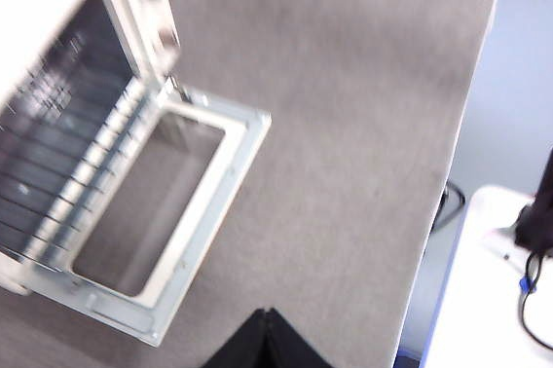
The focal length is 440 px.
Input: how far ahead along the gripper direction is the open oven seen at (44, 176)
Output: 338 millimeters.
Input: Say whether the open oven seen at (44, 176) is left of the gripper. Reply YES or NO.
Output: YES.
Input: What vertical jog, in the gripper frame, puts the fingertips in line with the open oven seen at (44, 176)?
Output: 32 millimeters down.
